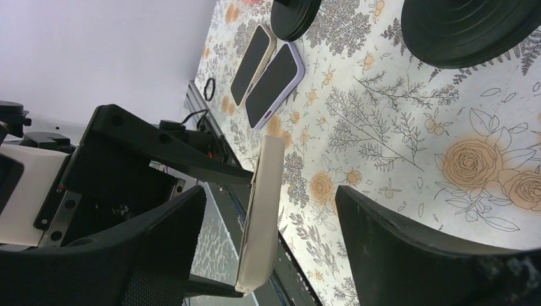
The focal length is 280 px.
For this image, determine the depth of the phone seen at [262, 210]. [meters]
About 0.123 meters.
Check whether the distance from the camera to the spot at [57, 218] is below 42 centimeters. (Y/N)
Y
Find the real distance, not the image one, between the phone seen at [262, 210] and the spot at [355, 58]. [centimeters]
My estimate is 26.6 centimeters.
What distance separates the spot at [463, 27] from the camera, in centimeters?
The depth is 21.7 centimeters.
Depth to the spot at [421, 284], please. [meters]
Its depth is about 0.065 meters.
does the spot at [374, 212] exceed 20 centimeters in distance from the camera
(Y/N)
N
